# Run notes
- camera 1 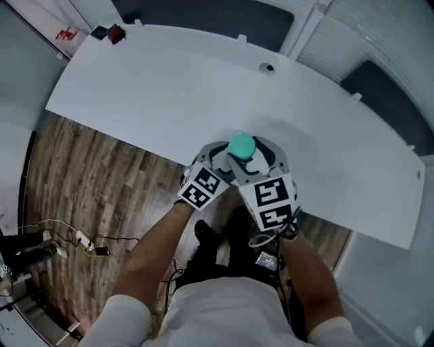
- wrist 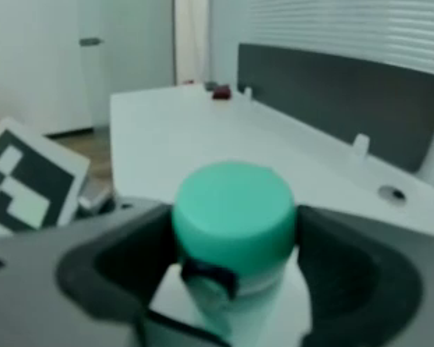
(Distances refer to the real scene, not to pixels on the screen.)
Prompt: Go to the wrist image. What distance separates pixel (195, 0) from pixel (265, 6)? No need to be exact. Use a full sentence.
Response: Measured point to point, pixel (195, 0) and pixel (265, 6) are 1.6 metres apart.

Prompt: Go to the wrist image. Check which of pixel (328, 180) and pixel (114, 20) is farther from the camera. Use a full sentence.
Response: Of pixel (328, 180) and pixel (114, 20), the camera is farther from pixel (114, 20).

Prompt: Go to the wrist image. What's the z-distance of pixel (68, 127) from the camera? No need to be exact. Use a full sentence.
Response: Looking through the camera, pixel (68, 127) is about 2.0 metres away.

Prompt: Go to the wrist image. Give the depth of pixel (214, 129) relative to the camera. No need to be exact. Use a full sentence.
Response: The camera is separated from pixel (214, 129) by 0.7 metres.

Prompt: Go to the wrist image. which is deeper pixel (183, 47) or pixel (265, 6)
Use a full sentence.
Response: Depth comparison of pixel (183, 47) and pixel (265, 6): the farther is pixel (183, 47).

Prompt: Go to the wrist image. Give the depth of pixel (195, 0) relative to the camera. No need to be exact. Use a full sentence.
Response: Measured from the camera, pixel (195, 0) is 1.7 metres away.

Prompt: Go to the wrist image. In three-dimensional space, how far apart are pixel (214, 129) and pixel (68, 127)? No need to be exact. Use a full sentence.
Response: The straight-line distance between pixel (214, 129) and pixel (68, 127) is 2.1 metres.

